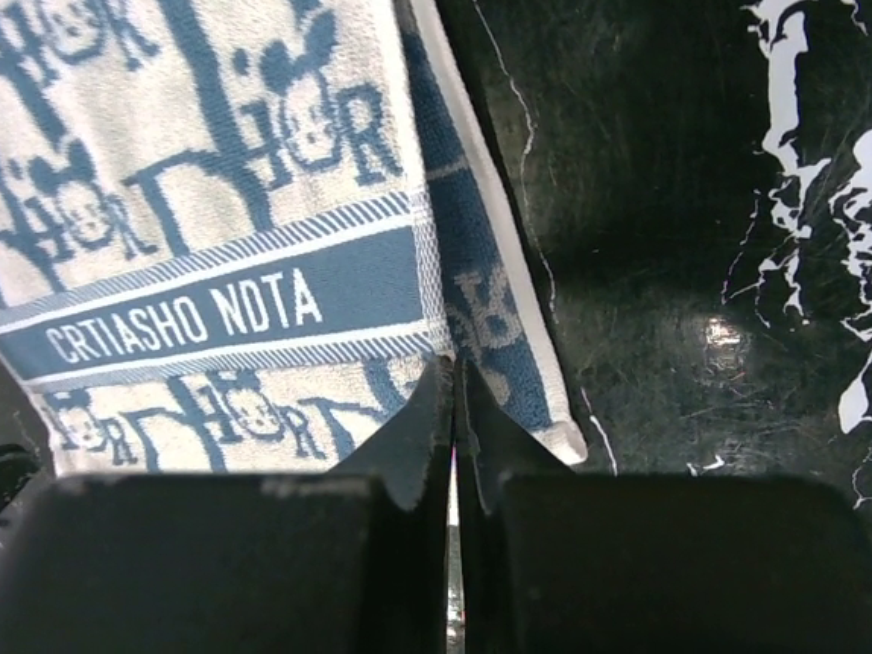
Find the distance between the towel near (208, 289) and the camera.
roughly 20.5 cm
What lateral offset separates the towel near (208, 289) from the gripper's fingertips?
8.5 cm to the left
